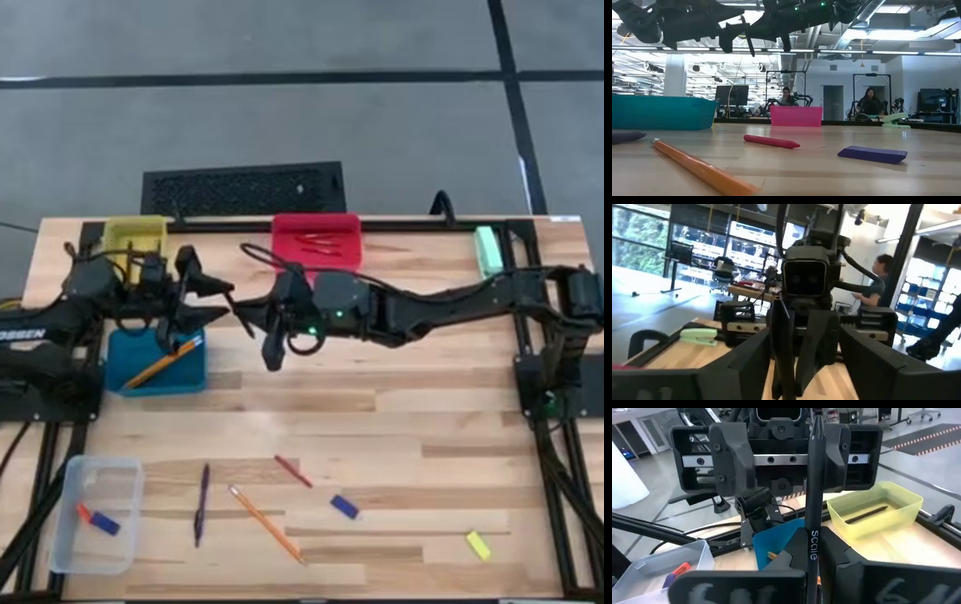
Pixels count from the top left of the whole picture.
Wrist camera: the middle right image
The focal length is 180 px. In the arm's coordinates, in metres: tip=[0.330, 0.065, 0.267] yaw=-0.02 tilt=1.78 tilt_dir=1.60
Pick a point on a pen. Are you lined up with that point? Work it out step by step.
Pen: pixel (779, 346)
Where the gripper would land if it went straight down: (794, 376)
Error right in the image ≈ -0.014 m
Error up in the image ≈ -0.010 m (measured parallel to the ground, though from here the point appears above the landing spot)
Image right, in the arm's axes = (cos(yaw), sin(yaw)) = (cos(-0.02), sin(-0.02)) = (1.000, -0.020)
Image up, in the arm's axes = (-sin(yaw), cos(yaw)) = (0.020, 1.000)
Move = error right × image right + error up × image up = -0.014 × (1.000, -0.020) + (-0.010) × (0.020, 1.000) = (-0.014, -0.010) m
Target = tip + move = (0.330, 0.065) + (-0.014, -0.010) = (0.316, 0.055) m
Length of the move = √((-0.014)² + (-0.010)²) = 0.017 m
Lined up (within 0.02 m)? 0.017 < 0.02, so yes
